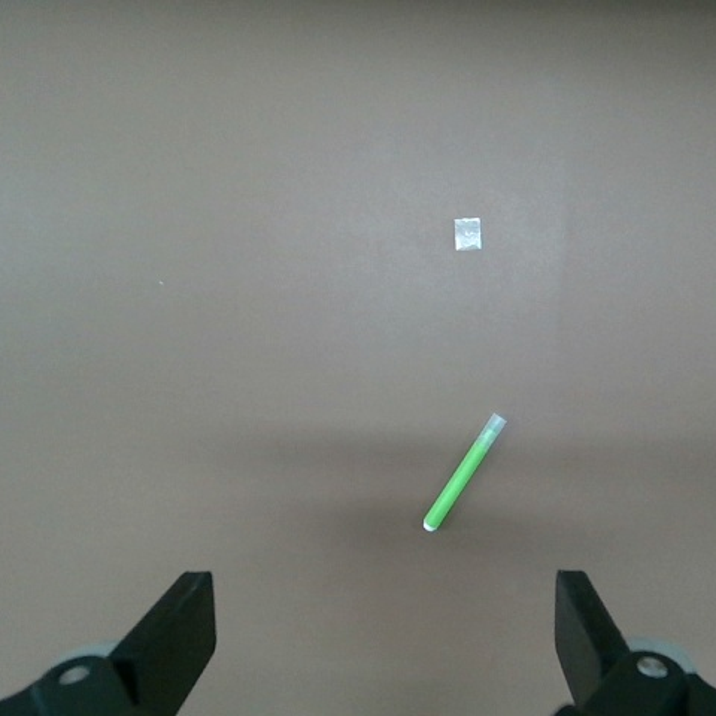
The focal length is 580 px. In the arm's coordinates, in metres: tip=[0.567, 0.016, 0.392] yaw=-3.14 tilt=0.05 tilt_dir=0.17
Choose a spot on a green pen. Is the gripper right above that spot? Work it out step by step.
Green pen: at (463, 476)
Going straight down, the gripper lands at: (433, 388)
Error right in the image ≈ 0.028 m
Error up in the image ≈ -0.084 m
Image right, in the arm's axes = (cos(yaw), sin(yaw)) = (cos(-3.14), sin(-3.14)) = (-1.000, -0.002)
Image up, in the arm's axes = (-sin(yaw), cos(yaw)) = (0.002, -1.000)
Move = error right × image right + error up × image up = 0.028 × (-1.000, -0.002) + (-0.084) × (0.002, -1.000) = (-0.028, 0.084) m
Target = tip + move = (0.567, 0.016) + (-0.028, 0.084) = (0.539, 0.100) m
Distance to move = √((-0.028)² + 0.084²) = 0.089 m
Lined up (within 0.02 m)? 0.089 ≥ 0.02, so no
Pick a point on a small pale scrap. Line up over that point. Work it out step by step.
Small pale scrap: at (466, 227)
Going straight down, the gripper lands at: (433, 388)
Error right in the image ≈ 0.034 m
Error up in the image ≈ 0.153 m
Image right, in the arm's axes = (cos(yaw), sin(yaw)) = (cos(-3.14), sin(-3.14)) = (-1.000, -0.002)
Image up, in the arm's axes = (-sin(yaw), cos(yaw)) = (0.002, -1.000)
Move = error right × image right + error up × image up = 0.034 × (-1.000, -0.002) + 0.153 × (0.002, -1.000) = (-0.034, -0.153) m
Target = tip + move = (0.567, 0.016) + (-0.034, -0.153) = (0.533, -0.137) m
Distance to move = √((-0.034)² + (-0.153)²) = 0.157 m
Lined up to begin with (within 0.02 m)? 0.157 ≥ 0.02, so no
